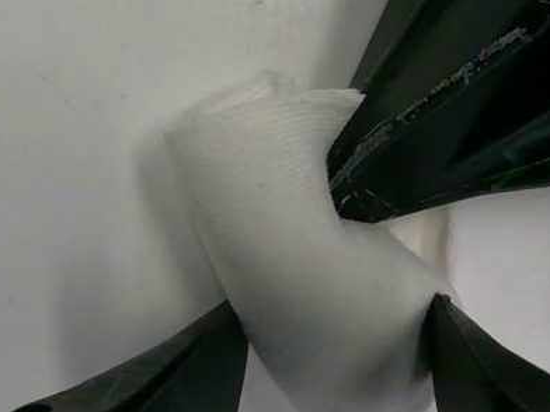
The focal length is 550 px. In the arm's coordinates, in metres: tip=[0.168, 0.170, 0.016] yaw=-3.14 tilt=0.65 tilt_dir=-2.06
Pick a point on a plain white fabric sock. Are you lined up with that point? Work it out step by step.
Plain white fabric sock: pixel (331, 297)
Going straight down, the gripper lands at: (336, 310)
Gap right in the picture ~ -0.006 m
Gap up in the picture ~ 0.011 m
Picture right, in the arm's axes = (cos(yaw), sin(yaw)) = (cos(-3.14), sin(-3.14)) = (-1.000, -0.002)
Picture up, in the arm's axes = (-sin(yaw), cos(yaw)) = (0.002, -1.000)
Move = gap right * picture right + gap up * picture up = -0.006 * (-1.000, -0.002) + 0.011 * (0.002, -1.000) = (0.006, -0.011) m
New position = tip + move = (0.168, 0.170) + (0.006, -0.011) = (0.174, 0.159) m
Length of the move = sqrt(0.006**2 + (-0.011)**2) = 0.013 m
Lined up (within 0.02 m)? 0.013 < 0.02, so yes
